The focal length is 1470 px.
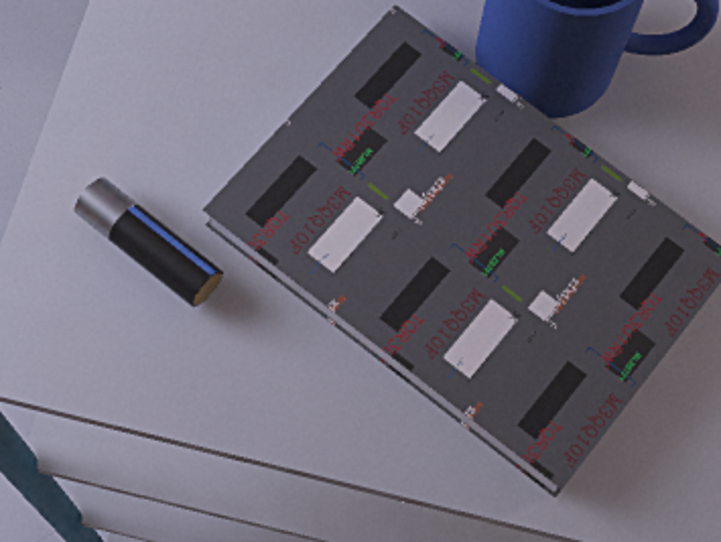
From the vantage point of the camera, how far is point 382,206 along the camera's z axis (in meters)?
0.67

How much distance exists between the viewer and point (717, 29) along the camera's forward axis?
731mm

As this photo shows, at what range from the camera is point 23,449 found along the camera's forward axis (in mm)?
770

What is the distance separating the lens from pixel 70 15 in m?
1.28

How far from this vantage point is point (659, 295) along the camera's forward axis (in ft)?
2.17

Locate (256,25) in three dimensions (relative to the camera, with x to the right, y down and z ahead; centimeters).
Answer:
(-5.0, -11.9, 72.3)

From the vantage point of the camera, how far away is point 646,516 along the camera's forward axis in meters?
0.65

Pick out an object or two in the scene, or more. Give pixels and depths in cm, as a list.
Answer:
- book [472,246]: 66.6 cm
- battery [149,242]: 66.0 cm

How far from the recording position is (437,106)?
0.69 meters

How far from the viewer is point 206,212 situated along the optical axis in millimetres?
668
